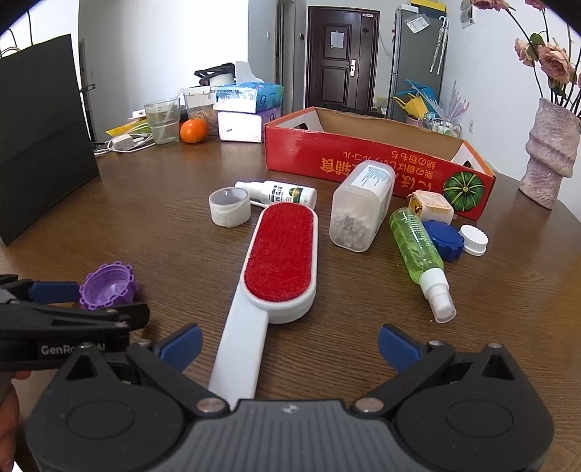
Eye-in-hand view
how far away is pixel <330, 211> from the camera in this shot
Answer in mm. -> about 302 millimetres
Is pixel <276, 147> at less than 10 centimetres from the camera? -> no
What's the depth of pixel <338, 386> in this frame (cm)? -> about 15.1 centimetres
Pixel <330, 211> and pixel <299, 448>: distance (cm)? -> about 27.8 centimetres
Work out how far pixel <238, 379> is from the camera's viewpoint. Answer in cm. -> about 13.5 centimetres
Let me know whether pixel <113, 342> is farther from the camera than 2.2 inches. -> yes
